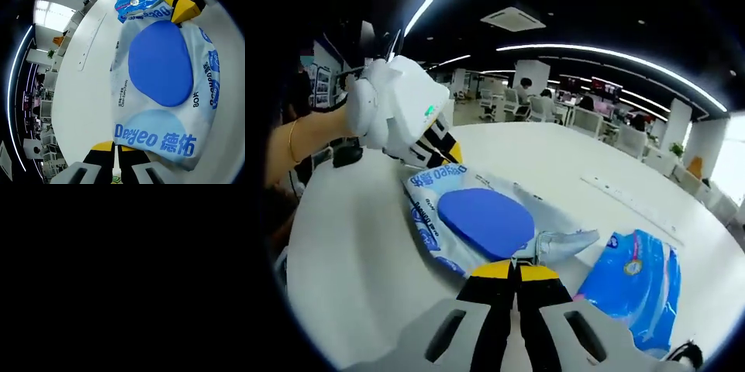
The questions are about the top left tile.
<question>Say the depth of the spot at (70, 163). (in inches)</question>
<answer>10.6</answer>
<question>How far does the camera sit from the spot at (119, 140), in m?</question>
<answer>0.089</answer>
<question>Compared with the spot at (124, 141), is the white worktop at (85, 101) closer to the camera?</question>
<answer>no</answer>
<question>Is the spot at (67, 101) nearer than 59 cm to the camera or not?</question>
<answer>yes</answer>
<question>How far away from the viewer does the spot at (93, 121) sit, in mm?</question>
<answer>189</answer>
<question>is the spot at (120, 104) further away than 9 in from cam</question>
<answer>no</answer>
